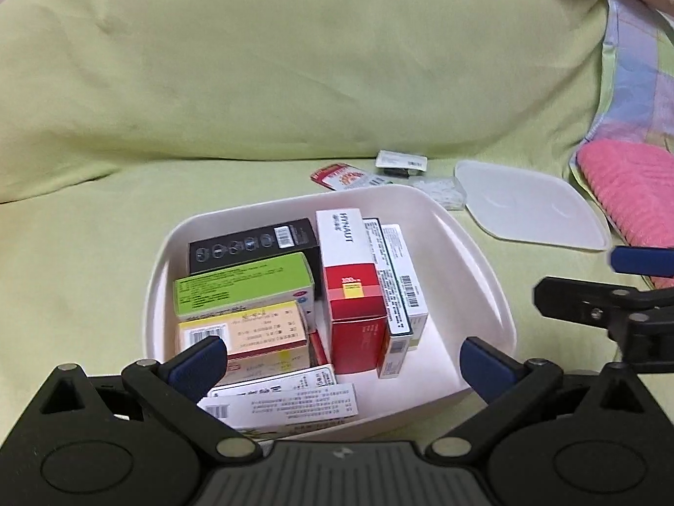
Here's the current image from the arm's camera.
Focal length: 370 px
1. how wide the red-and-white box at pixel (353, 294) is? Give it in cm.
about 4.5 cm
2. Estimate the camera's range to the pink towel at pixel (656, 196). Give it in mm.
about 485 mm
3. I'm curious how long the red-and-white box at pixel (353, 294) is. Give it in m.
about 0.156 m
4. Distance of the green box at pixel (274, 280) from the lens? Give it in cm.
about 30.4 cm
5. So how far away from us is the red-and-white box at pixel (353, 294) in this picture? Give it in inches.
about 11.5 in
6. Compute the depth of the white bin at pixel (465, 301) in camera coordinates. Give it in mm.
about 326 mm
